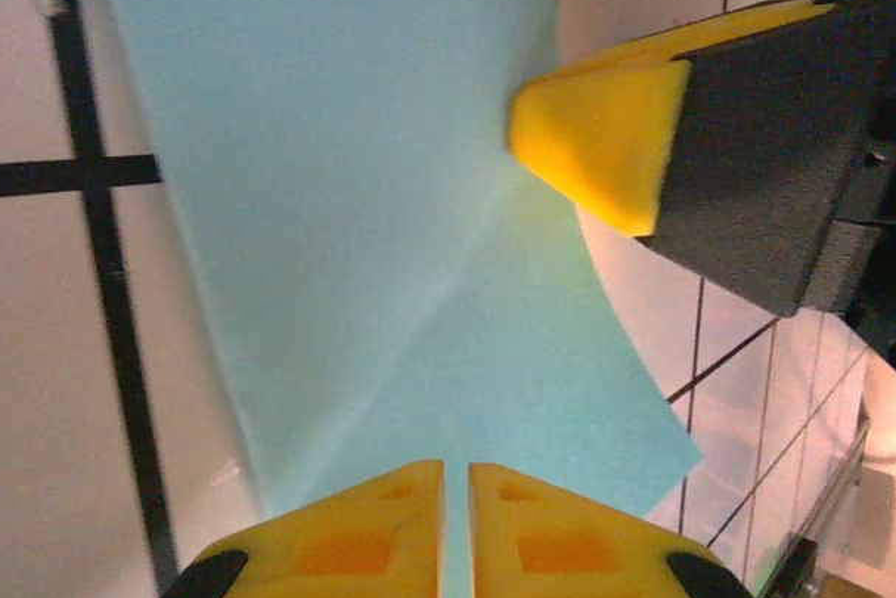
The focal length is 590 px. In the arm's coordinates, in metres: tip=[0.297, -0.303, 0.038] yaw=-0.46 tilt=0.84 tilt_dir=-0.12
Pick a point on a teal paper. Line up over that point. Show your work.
Teal paper: pixel (408, 306)
Going straight down, the gripper lands at: (347, 432)
Error right in the image ≈ 0.016 m
Error up in the image ≈ 0.022 m
Image right, in the arm's axes = (cos(yaw), sin(yaw)) = (cos(-0.46), sin(-0.46)) = (0.896, -0.444)
Image up, in the arm's axes = (-sin(yaw), cos(yaw)) = (0.444, 0.896)
Move = error right · image right + error up · image up = 0.016 · (0.896, -0.444) + 0.022 · (0.444, 0.896) = (0.024, 0.013) m
New position = tip + move = (0.297, -0.303) + (0.024, 0.013) = (0.321, -0.290) m
Length of the move = √(0.024² + 0.013²) = 0.027 m
Lined up before the move (within 0.02 m)? 0.027 ≥ 0.02, so no
